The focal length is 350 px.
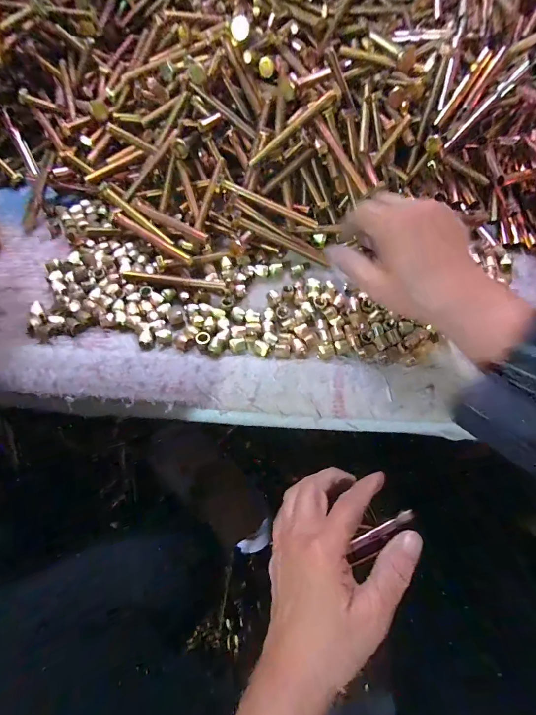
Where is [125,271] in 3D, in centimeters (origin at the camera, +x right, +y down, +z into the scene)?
(-13.9, -8.4, 33.8)

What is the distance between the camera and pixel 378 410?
28.0 centimetres

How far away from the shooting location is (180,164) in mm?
355

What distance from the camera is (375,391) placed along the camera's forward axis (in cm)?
28.4

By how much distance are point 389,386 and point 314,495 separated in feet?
0.349

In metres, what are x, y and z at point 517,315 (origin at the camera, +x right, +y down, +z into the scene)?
(0.150, -0.025, 0.208)

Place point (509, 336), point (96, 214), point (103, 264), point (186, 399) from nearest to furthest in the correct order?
point (509, 336) → point (186, 399) → point (103, 264) → point (96, 214)

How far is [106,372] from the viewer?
289 millimetres

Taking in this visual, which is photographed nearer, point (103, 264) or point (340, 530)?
point (340, 530)

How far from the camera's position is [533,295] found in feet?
1.093

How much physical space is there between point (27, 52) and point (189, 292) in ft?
1.162

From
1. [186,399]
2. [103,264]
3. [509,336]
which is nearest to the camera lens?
[509,336]

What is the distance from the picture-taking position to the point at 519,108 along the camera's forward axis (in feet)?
1.171

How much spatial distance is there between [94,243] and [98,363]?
0.146m

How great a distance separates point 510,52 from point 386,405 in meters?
0.393

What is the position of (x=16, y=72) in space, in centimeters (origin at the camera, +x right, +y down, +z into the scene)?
(-29.9, -33.8, 41.1)

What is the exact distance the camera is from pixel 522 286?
0.341 m

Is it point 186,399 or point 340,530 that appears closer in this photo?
point 340,530

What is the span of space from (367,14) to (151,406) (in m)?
0.503

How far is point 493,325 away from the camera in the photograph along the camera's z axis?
0.696 ft

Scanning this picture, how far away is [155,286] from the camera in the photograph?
33.0 centimetres

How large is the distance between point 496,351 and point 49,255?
1.325 feet

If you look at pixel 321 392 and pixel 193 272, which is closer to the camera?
pixel 321 392
